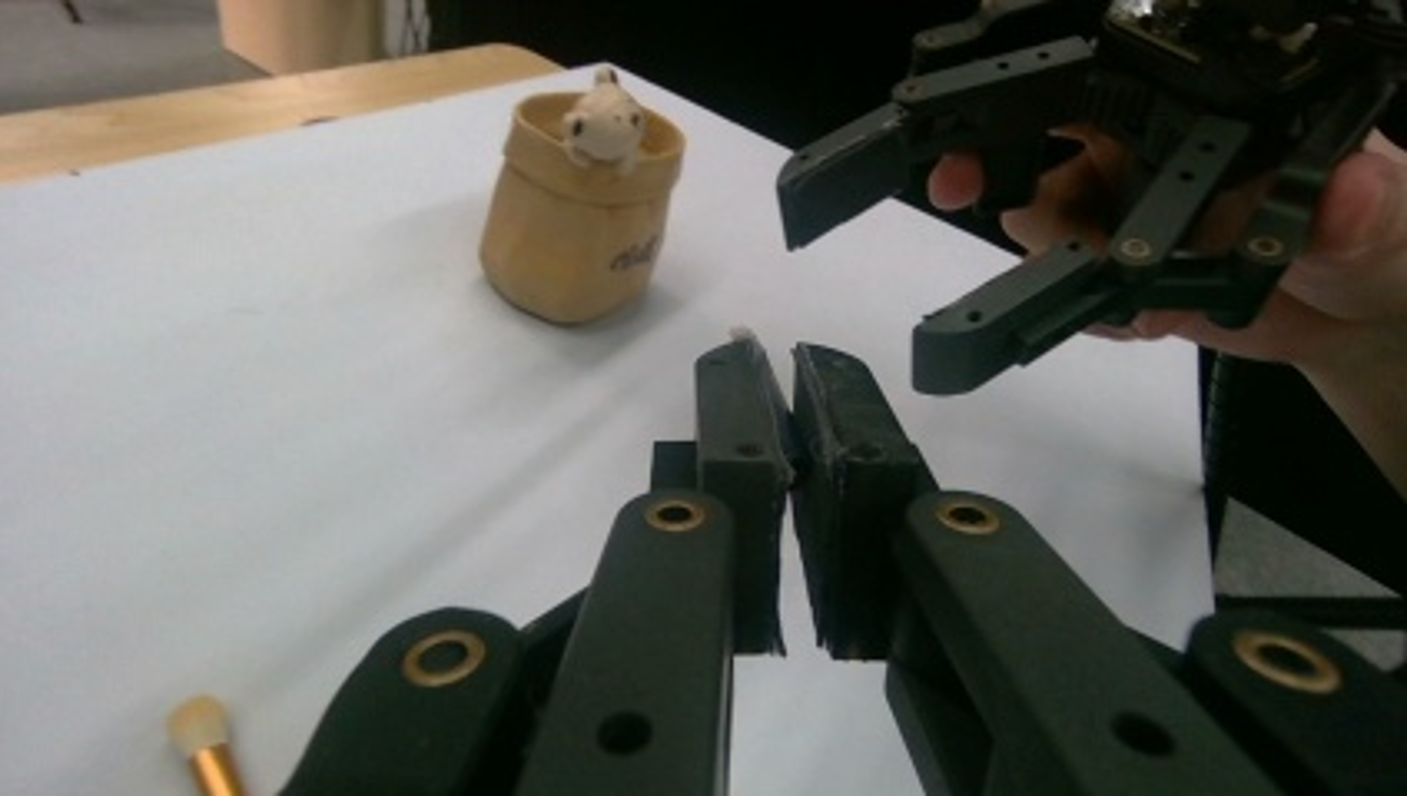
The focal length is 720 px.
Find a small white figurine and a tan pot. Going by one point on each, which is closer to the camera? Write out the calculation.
Small white figurine: pixel (602, 124), depth ≈ 25.6 cm
Tan pot: pixel (572, 227), depth ≈ 28.6 cm
Depths: 25.6 < 28.6
Answer: small white figurine
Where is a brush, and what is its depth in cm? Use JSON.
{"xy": [197, 728], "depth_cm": 15.7}
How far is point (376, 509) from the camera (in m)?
0.22
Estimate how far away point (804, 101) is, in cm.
95.5
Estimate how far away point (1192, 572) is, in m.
0.30
